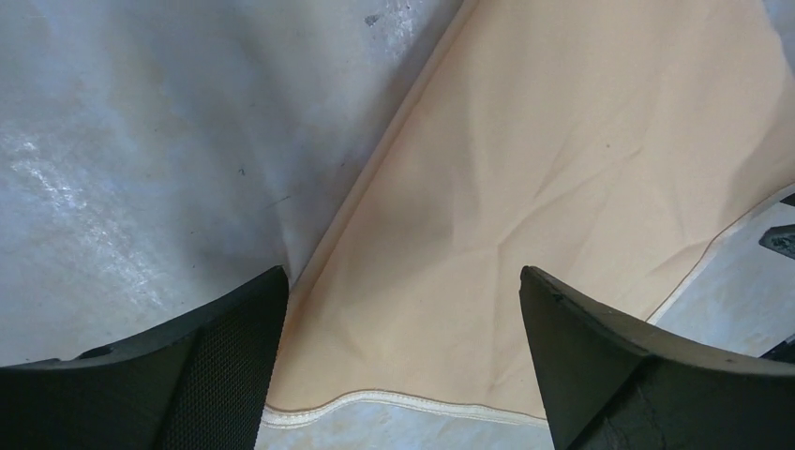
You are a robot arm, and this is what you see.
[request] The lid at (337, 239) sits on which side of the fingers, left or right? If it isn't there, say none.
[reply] none
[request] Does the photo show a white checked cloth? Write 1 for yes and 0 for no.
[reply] 0
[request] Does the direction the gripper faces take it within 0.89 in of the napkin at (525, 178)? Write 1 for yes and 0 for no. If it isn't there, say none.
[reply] 0
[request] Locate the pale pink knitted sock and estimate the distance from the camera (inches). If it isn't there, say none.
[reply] none
